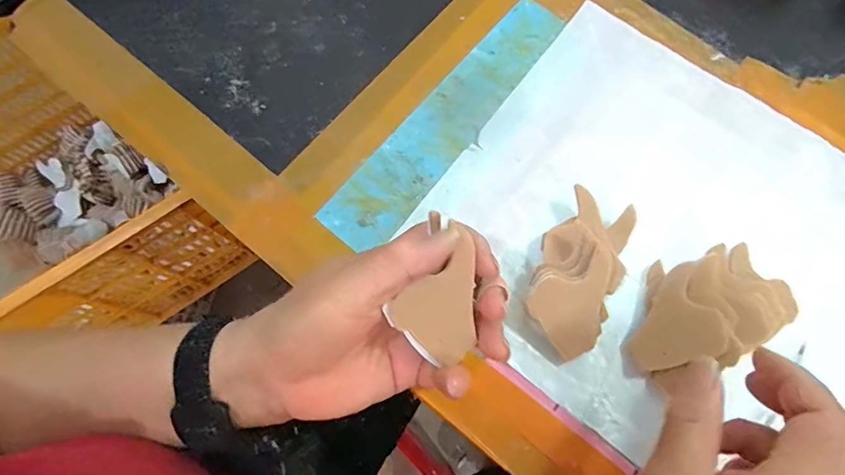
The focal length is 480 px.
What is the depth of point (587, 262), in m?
0.289
